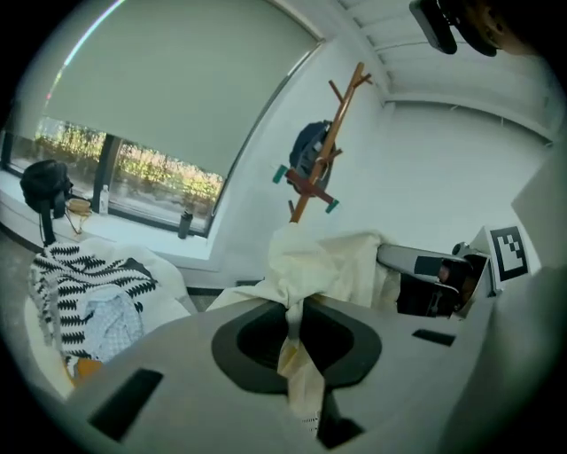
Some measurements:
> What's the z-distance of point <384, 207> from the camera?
Roughly 103.3 cm.
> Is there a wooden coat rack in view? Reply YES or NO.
YES.
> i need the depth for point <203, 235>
Roughly 98.4 cm.
